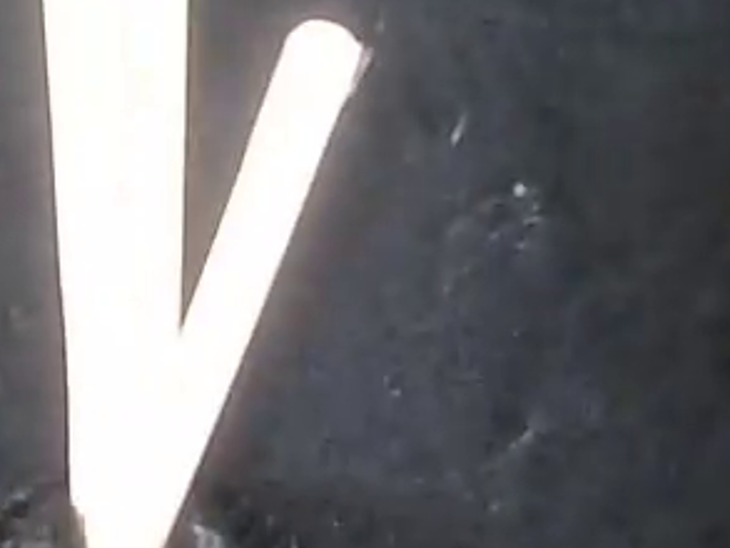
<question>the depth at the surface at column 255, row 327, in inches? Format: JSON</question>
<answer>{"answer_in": 4.7}</answer>
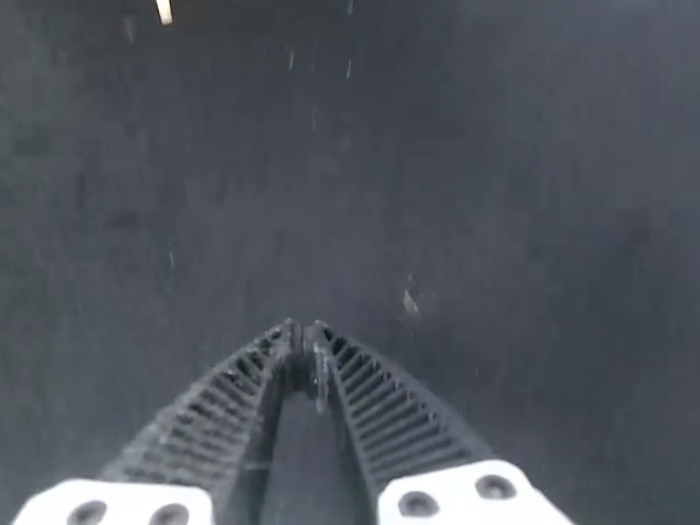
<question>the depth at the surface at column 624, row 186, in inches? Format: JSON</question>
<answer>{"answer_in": 7.9}</answer>
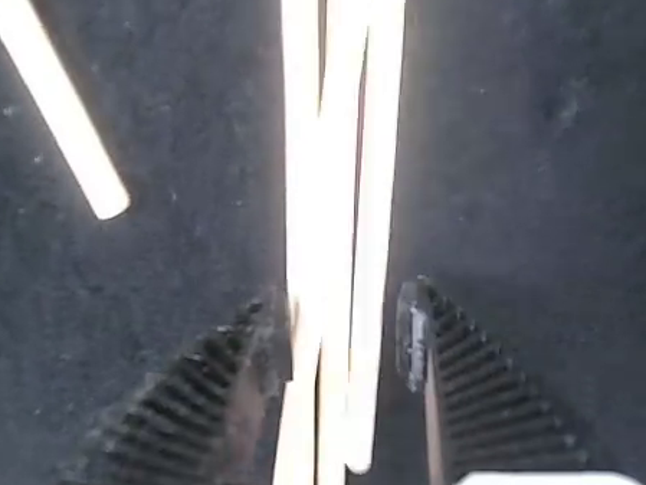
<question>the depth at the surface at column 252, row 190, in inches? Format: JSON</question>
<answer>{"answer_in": 5.2}</answer>
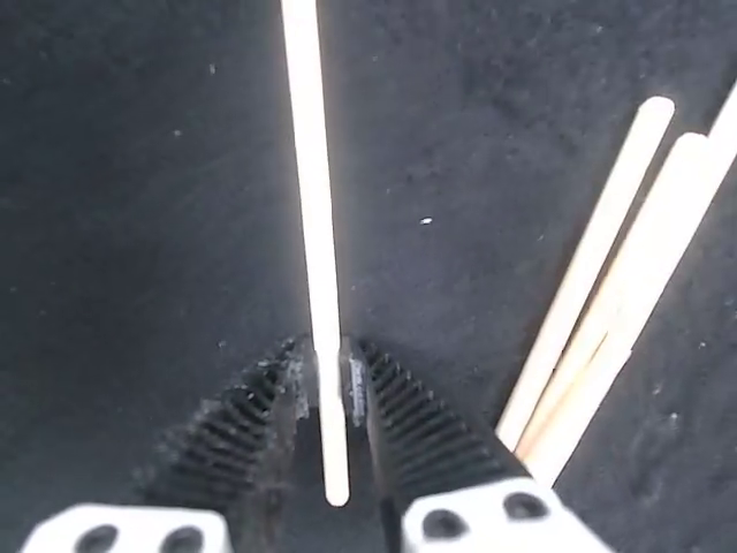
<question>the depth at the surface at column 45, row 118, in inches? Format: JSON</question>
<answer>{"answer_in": 4.1}</answer>
